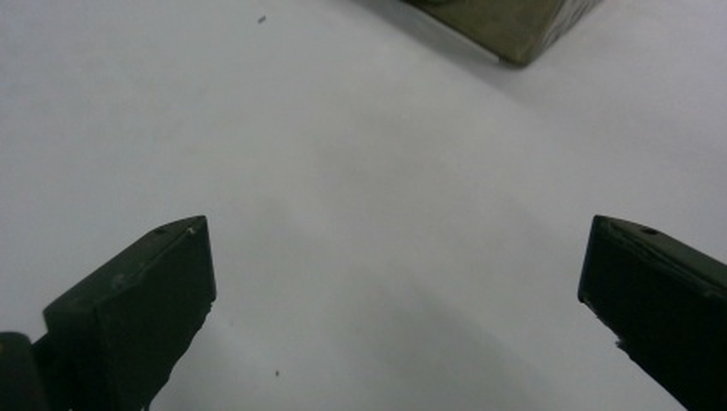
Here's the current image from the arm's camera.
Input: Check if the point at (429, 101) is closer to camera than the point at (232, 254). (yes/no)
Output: No.
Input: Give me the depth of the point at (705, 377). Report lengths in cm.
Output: 6.1 cm.
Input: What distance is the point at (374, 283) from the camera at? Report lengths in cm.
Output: 14.4 cm.
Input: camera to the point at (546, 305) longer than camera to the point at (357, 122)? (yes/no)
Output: No.
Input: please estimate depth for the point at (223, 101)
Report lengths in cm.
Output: 18.4 cm.
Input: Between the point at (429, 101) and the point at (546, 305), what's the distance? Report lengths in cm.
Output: 10.9 cm.
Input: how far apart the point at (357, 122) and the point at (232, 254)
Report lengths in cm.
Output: 8.4 cm.
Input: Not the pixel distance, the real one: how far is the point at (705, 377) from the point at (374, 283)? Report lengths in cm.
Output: 9.7 cm.
